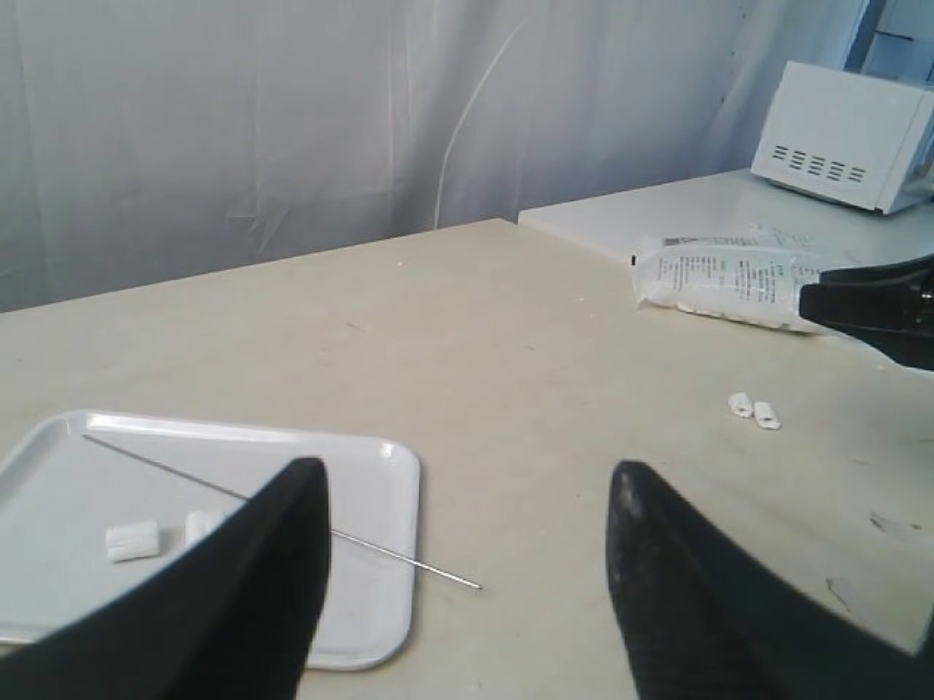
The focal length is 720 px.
<question>I need the approach-axis distance from the fingertips to the tray located at (x=66, y=487). Answer in inches.</question>
<answer>11.1 inches</answer>
<question>How far do I need to slide sideways to line up with the tray located at (x=66, y=487) (inches)?</question>
<answer>9.8 inches to the left</answer>
